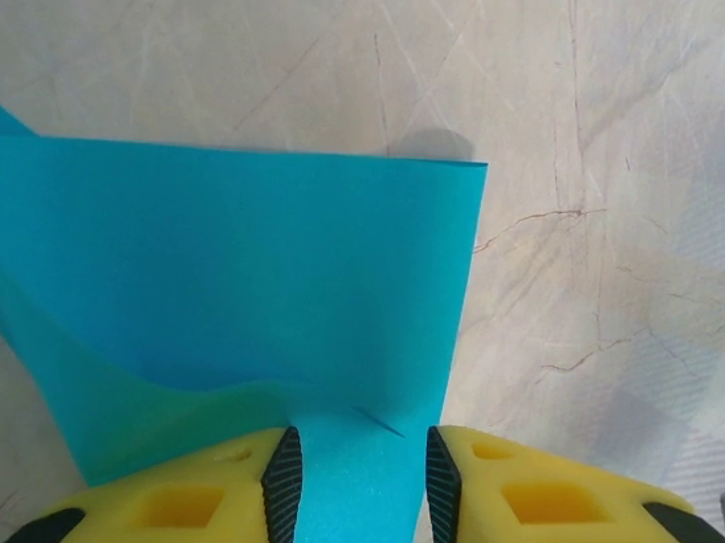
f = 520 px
* **camera depth of the spot at pixel (512,461):** 7.5 centimetres
* **camera depth of the spot at pixel (281,92):** 7.1 centimetres
* **camera depth of the spot at pixel (47,417):** 6.5 centimetres
* **camera depth of the spot at pixel (663,436):** 25.1 centimetres
* **camera depth of the spot at pixel (353,23):** 7.4 centimetres
* **camera depth of the spot at pixel (542,462):** 7.4 centimetres
